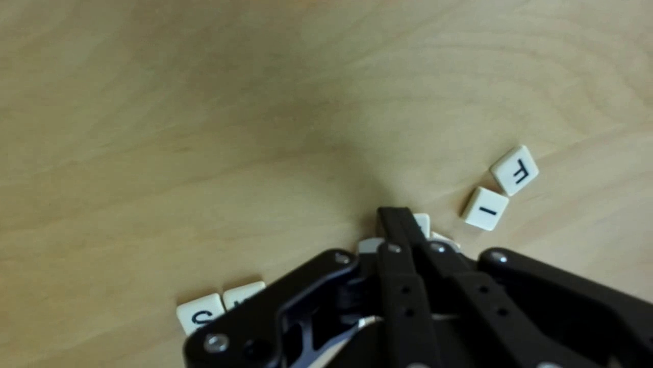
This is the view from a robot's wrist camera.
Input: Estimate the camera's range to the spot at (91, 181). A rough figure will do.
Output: Maybe 5 in.
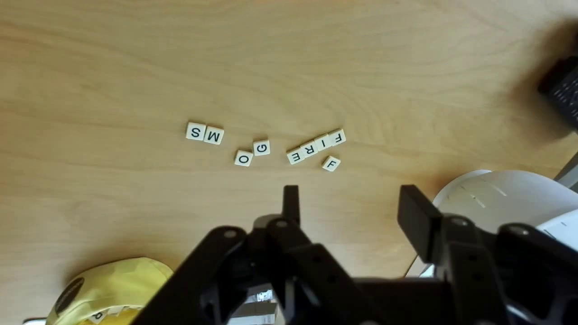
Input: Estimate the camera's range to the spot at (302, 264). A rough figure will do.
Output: Maybe 4 in.
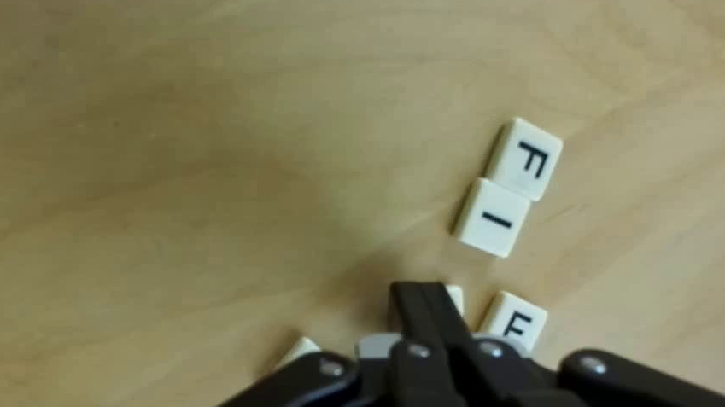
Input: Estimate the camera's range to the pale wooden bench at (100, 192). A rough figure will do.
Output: Maybe 5 in.
